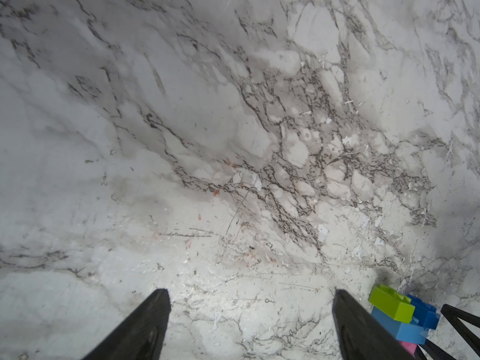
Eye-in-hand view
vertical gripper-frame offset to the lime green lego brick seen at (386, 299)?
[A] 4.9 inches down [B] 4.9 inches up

A

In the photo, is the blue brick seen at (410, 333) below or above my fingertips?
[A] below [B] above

A

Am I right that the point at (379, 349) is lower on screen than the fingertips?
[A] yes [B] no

A

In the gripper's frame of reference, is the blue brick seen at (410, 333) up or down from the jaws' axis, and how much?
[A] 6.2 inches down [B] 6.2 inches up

A

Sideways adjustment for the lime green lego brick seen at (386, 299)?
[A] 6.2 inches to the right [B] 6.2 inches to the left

A

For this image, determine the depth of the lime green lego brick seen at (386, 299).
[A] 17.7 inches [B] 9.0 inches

B

